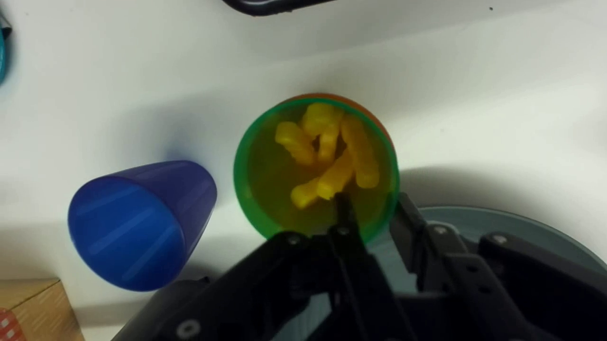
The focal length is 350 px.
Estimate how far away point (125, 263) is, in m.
0.244
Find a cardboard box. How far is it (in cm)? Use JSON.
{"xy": [36, 313], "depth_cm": 31.4}
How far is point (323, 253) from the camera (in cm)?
12.2
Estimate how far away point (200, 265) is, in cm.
31.3
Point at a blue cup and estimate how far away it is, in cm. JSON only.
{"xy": [140, 210], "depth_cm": 27.7}
